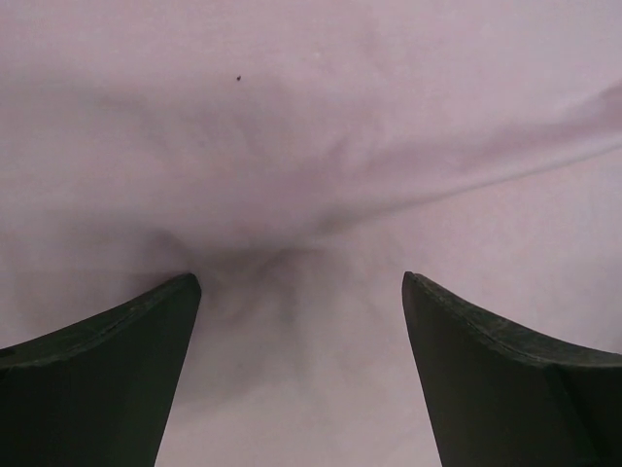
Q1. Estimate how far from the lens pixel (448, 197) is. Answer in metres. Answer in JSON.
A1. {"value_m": 0.192}

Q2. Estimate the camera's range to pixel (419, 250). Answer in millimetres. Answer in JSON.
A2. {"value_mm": 193}

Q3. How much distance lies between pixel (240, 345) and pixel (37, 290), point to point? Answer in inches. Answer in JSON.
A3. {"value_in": 3.1}

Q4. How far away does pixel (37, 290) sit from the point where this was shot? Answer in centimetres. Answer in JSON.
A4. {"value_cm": 13.2}

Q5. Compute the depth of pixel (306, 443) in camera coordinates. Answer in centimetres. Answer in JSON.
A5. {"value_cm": 19.5}

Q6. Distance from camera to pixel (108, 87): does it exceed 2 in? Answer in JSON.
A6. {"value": true}

